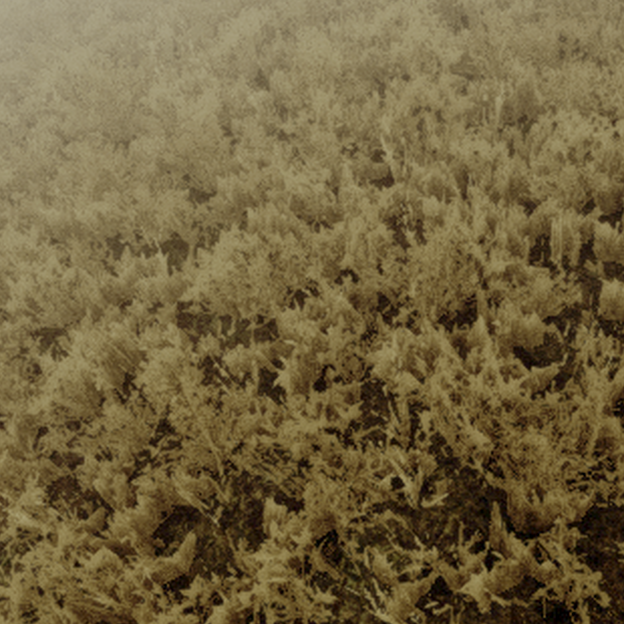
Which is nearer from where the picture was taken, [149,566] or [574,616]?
[574,616]

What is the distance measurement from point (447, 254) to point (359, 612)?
193cm

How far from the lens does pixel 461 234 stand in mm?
3736

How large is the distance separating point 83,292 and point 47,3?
600cm

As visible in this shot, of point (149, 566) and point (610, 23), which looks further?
point (610, 23)

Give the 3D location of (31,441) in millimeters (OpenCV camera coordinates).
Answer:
(-1688, 759, 3865)

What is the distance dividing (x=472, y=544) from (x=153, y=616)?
1.47 meters

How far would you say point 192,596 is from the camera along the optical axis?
2967 millimetres

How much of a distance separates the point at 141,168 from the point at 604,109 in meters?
3.70

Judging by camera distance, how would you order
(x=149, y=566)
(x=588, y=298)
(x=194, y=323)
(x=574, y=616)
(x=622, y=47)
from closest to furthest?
(x=574, y=616) < (x=149, y=566) < (x=588, y=298) < (x=194, y=323) < (x=622, y=47)

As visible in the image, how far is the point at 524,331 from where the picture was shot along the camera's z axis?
3667 millimetres

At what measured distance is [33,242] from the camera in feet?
15.8

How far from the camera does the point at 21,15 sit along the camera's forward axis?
26.5 feet

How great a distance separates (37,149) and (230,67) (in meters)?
2.17

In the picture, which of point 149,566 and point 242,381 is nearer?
point 149,566

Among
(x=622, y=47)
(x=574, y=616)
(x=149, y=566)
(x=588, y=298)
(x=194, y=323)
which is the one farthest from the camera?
(x=622, y=47)

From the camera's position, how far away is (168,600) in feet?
10.2

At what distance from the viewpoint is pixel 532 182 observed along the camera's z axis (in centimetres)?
440

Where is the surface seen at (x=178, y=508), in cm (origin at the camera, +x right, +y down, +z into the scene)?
(-74, 106, 361)

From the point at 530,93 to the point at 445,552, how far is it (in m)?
3.61

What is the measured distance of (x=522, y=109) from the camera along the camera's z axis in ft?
17.0

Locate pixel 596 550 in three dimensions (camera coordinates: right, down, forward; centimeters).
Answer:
(127, 105, 303)

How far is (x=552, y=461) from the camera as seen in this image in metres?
3.00
